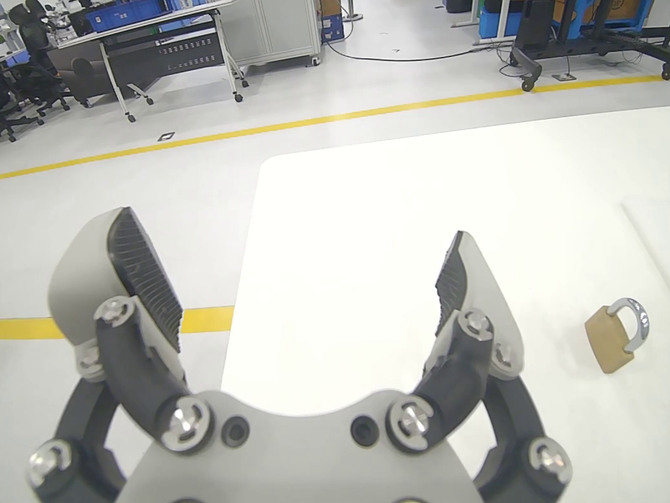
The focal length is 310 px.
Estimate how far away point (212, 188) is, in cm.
174.2
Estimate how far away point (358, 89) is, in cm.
237.3
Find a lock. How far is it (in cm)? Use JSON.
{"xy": [610, 338], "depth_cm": 22.6}
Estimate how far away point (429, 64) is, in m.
2.49
